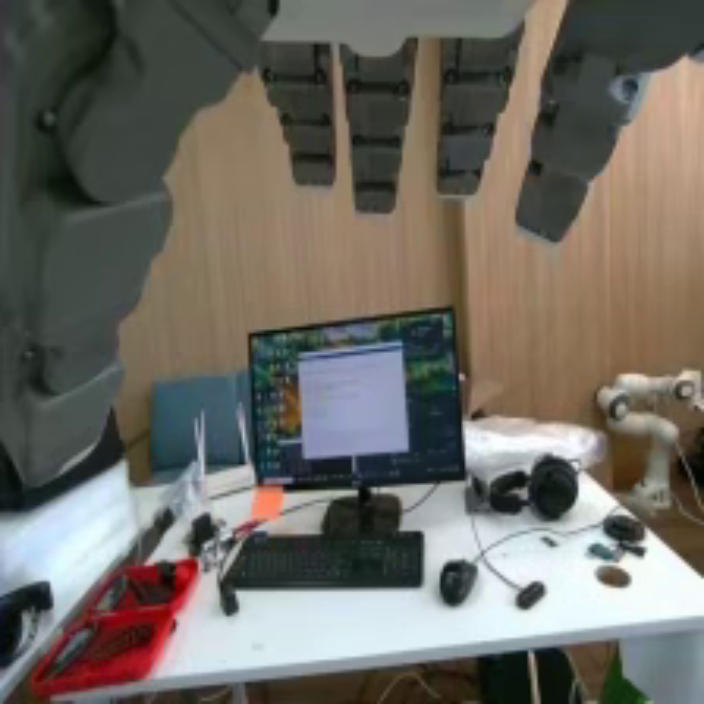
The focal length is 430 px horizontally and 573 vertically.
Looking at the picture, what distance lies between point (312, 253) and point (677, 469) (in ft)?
8.540

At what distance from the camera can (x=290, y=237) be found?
9.085 feet

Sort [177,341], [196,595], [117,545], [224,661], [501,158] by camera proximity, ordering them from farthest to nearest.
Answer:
1. [177,341]
2. [501,158]
3. [117,545]
4. [196,595]
5. [224,661]

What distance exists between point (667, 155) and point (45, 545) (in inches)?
127.98

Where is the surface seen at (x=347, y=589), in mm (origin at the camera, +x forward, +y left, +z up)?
(902, 20, -378)

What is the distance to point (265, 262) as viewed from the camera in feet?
9.148

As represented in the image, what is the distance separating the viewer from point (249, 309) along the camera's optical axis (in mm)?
2813

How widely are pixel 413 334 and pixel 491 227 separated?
163.5cm

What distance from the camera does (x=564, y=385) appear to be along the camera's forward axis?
2587 millimetres

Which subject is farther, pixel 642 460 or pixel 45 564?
pixel 642 460

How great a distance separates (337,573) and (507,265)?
1.980 metres

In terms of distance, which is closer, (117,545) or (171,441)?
(117,545)

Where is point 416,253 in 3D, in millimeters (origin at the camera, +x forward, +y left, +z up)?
(2748, -381, 469)

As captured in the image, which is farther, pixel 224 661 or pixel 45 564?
pixel 45 564

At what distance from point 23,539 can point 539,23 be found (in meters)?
2.932

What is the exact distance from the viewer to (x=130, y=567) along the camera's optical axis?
103.4cm

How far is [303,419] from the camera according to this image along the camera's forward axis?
113.8 centimetres

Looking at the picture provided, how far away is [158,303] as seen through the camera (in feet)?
9.305

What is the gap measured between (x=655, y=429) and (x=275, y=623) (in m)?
2.432

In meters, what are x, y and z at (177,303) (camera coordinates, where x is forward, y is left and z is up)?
(2.831, 1.180, 0.235)

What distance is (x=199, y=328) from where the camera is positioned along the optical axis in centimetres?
283.5

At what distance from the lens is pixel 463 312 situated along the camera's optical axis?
8.627 ft

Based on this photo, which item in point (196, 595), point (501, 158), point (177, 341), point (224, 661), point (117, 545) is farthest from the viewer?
point (177, 341)
